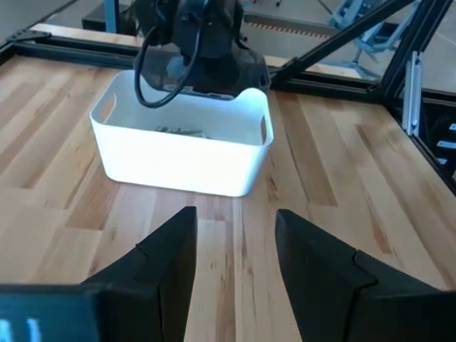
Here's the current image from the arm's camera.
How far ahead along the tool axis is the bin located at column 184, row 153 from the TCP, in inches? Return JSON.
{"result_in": 8.3}
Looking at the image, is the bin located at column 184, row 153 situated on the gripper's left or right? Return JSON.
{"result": "left"}
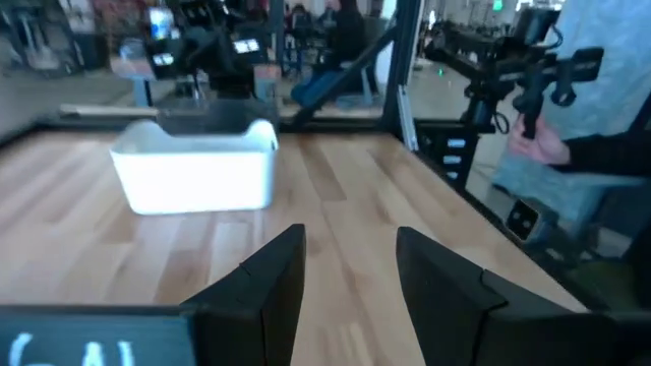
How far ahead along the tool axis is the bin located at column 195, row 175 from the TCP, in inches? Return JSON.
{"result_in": 11.1}
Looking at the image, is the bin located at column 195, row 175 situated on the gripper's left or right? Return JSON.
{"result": "left"}
